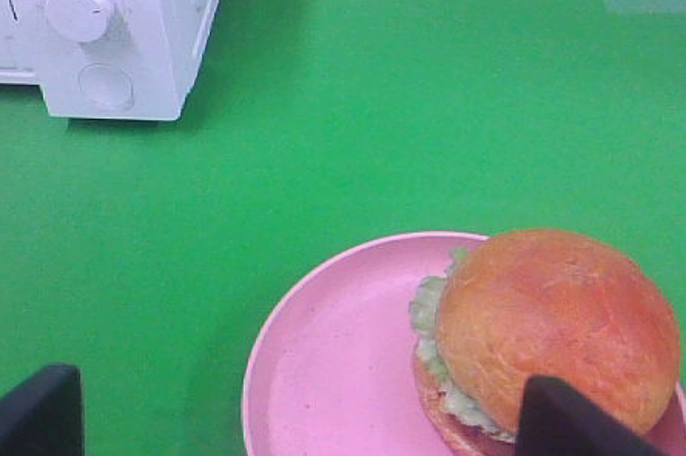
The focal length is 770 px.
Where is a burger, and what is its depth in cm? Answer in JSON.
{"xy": [549, 328], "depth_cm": 30.3}
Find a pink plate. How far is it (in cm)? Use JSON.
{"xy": [338, 438], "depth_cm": 38.2}
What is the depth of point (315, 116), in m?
0.551
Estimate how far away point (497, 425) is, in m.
0.330
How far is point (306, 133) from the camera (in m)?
0.539
